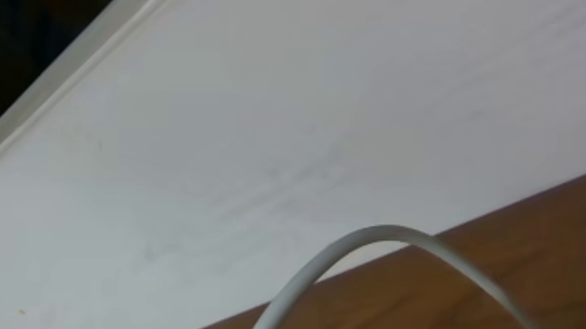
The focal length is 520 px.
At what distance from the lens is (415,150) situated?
498 mm

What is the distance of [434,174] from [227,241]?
232mm

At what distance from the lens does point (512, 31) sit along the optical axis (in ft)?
1.41

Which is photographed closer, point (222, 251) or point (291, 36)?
point (291, 36)

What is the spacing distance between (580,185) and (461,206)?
98mm

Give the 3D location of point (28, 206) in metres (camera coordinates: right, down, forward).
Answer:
(-0.313, 0.048, 0.576)

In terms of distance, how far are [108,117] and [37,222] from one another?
196 mm

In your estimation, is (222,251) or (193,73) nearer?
(193,73)

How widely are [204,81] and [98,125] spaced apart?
0.407 ft

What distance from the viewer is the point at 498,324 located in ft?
1.47

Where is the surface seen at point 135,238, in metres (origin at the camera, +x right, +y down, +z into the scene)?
(-0.187, 0.087, 0.596)

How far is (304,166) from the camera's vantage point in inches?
20.35

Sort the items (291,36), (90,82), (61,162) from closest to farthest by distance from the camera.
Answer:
(291,36) → (90,82) → (61,162)

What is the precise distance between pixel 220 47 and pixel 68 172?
0.759 feet

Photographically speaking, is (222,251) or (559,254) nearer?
(559,254)

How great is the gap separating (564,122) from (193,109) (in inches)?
12.49

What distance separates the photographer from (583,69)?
1.464 feet

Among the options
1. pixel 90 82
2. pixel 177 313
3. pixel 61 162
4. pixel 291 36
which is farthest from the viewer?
pixel 177 313

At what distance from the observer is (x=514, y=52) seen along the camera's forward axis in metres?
0.44

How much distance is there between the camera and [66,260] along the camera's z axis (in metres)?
0.63

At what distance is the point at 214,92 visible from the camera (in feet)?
1.56

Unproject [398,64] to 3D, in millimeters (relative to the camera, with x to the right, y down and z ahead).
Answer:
(84, -80, 451)

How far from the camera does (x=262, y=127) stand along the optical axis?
0.49 m
